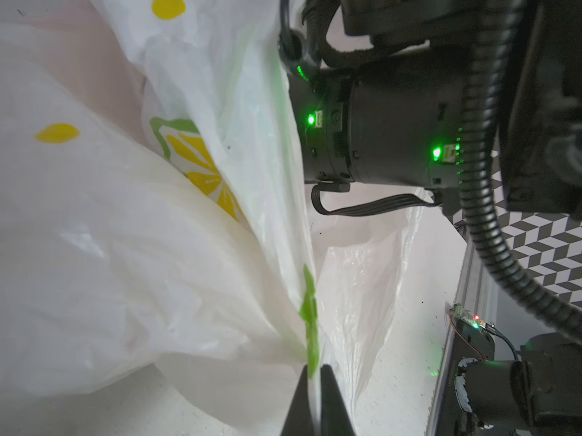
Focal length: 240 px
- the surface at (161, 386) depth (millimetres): 154
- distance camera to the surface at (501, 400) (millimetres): 216
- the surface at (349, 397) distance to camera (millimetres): 211
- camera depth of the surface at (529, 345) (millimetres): 227
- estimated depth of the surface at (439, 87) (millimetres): 88
